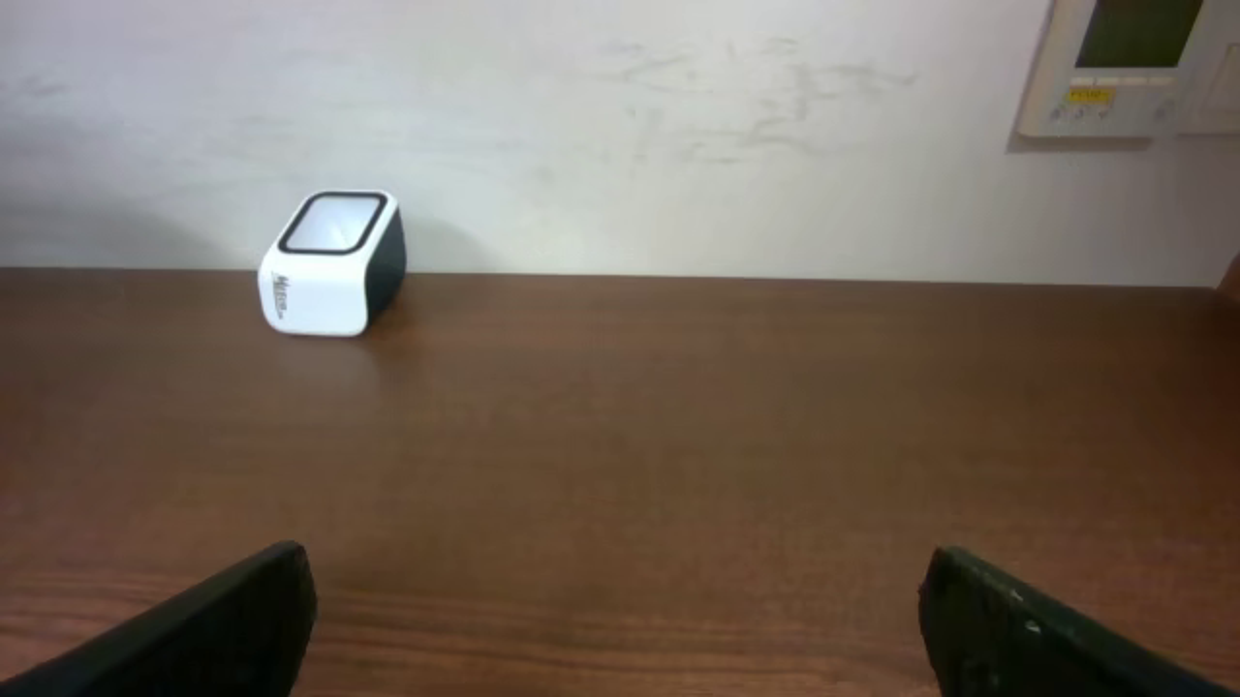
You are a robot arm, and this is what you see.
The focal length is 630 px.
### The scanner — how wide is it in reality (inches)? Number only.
4.8

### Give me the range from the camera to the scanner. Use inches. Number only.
19.4

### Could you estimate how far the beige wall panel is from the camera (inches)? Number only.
20.4

